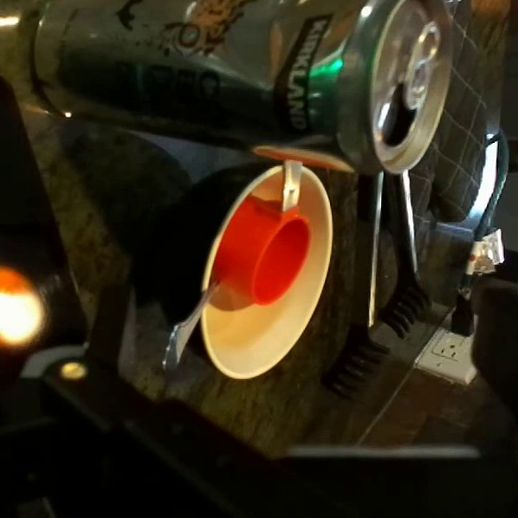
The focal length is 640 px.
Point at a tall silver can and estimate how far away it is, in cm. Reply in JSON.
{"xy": [231, 65], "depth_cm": 19.5}
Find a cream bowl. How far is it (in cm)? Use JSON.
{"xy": [262, 352], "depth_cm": 34.0}
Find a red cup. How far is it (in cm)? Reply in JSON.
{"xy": [269, 260], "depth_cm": 33.6}
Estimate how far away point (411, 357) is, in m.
0.714
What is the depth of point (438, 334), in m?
0.749
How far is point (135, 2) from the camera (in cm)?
23.2
